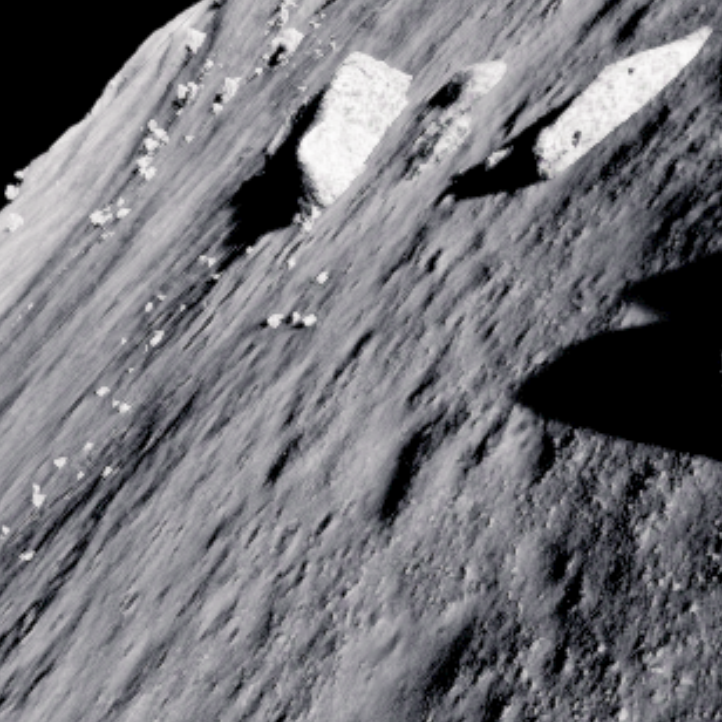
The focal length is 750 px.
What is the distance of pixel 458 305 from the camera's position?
1148 centimetres

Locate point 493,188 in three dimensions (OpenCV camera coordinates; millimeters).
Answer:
(2338, -3126, 13343)

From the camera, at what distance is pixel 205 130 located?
61149 mm

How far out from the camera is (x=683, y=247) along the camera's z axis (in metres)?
8.57

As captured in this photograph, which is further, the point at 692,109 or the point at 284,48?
the point at 284,48

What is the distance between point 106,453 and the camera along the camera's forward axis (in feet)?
62.7

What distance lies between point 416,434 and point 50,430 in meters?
19.5

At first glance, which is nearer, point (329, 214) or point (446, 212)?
point (446, 212)

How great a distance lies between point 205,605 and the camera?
10.8m

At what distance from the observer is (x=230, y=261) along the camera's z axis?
79.3 feet

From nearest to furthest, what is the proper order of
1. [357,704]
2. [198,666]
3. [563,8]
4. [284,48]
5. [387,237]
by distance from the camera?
[357,704], [198,666], [387,237], [563,8], [284,48]

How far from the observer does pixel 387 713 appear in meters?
7.25

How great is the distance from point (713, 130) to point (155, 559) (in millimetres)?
10708

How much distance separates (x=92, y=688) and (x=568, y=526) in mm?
8072

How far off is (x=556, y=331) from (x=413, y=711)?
4.55 meters

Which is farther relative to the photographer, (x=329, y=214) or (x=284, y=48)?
(x=284, y=48)

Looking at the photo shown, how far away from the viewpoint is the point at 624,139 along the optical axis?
439 inches

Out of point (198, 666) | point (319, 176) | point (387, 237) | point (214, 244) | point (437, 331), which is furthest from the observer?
point (214, 244)

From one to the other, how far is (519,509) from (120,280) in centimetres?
3457

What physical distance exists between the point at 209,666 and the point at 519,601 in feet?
15.2

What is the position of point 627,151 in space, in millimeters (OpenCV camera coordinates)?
(3825, -3077, 10868)

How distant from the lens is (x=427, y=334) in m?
11.6

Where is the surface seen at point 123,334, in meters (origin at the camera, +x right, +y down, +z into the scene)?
(-9.22, -1.12, 28.40)
